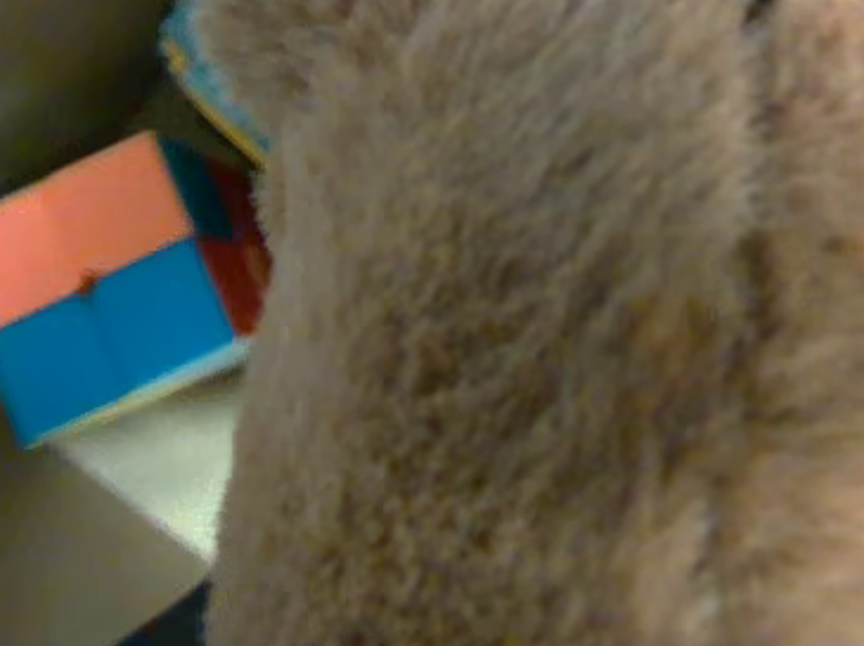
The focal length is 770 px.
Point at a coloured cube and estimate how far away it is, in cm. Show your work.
Position in the image: (105, 268)
Endpoints: (72, 165), (167, 390)
Span in the image = √((167 − 72)² + (390 − 165)²) = 244 px
True span ≈ 4.8 cm
Depth = focal length × true span / span in the image = 770 × 4.8 / 244 = 15.1 cm
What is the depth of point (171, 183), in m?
0.154
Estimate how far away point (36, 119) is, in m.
0.171
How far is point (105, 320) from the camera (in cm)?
15.1
